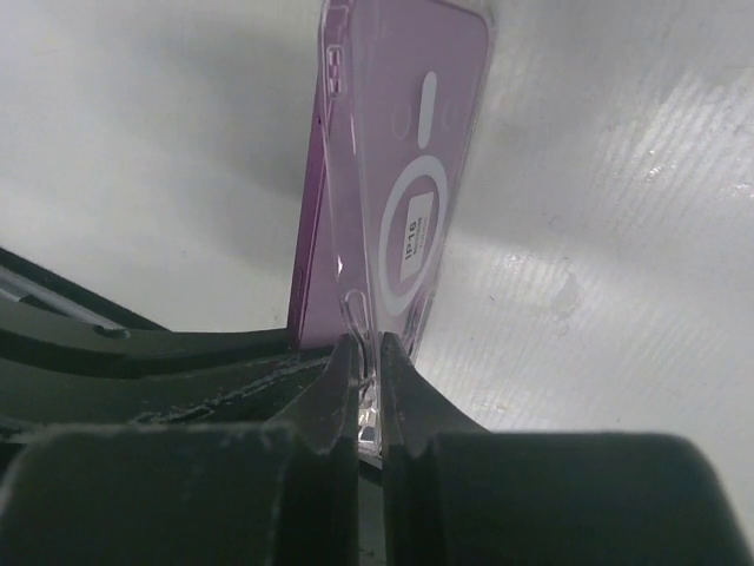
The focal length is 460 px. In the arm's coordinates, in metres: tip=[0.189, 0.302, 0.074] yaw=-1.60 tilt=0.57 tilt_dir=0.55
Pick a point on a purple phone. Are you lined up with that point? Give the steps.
Purple phone: at (402, 61)
Spot straight below the gripper: (391, 311)
Error right in the image ≈ 0.000 m
Error up in the image ≈ 0.082 m
Image right, in the arm's axes = (cos(yaw), sin(yaw)) = (cos(-1.60), sin(-1.60)) = (-0.029, -1.000)
Image up, in the arm's axes = (-sin(yaw), cos(yaw)) = (1.000, -0.029)
Move = error right * image right + error up * image up = 0.000 * (-0.029, -1.000) + 0.082 * (1.000, -0.029) = (0.082, -0.002) m
New position = tip + move = (0.189, 0.302) + (0.082, -0.002) = (0.271, 0.300) m
Length of the move = sqrt(0.082^2 + (-0.002)^2) = 0.082 m
Lined up (within 0.02 m)? 0.082 >= 0.02, so no
